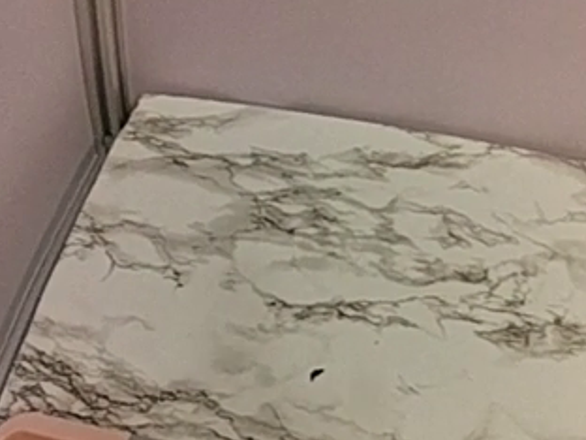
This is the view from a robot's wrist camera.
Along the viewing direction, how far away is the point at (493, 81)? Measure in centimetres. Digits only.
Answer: 52.2
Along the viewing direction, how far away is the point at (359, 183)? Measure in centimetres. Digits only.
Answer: 51.2
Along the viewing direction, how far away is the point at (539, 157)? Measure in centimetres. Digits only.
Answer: 55.5
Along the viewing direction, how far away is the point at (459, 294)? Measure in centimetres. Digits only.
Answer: 44.0
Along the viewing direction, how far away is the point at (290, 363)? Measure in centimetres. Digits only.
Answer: 39.6
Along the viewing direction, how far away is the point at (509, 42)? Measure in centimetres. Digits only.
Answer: 49.1
